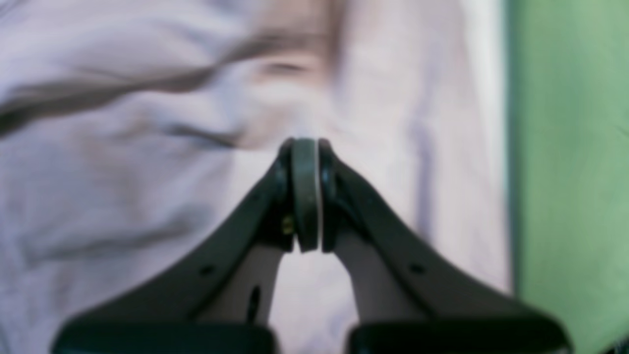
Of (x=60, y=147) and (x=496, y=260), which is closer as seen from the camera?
(x=60, y=147)

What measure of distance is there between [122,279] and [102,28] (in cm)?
14.8

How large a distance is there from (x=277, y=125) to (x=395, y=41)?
0.341 feet

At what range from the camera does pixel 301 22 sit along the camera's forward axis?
0.179 metres

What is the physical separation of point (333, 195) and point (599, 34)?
12.00 inches

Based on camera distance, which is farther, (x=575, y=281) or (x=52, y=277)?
(x=575, y=281)

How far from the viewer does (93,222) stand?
15.8cm

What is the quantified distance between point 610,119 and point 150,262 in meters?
0.381

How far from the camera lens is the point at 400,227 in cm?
7.2

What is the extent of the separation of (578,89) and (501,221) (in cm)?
13.2

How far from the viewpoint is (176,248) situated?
0.167m

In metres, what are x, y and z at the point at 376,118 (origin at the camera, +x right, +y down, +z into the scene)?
(0.043, -0.042, 0.191)

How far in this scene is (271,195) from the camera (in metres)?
0.086

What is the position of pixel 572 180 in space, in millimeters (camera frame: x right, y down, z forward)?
(219, 3, 227)

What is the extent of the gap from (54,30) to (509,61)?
30.8cm

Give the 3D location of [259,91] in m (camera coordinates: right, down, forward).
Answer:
(-0.036, -0.056, 0.175)

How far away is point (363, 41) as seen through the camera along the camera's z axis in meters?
0.187

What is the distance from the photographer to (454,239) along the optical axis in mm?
208

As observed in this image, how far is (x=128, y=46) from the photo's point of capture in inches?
6.19

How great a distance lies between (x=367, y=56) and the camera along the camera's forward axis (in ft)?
0.617

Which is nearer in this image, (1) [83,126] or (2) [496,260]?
(1) [83,126]
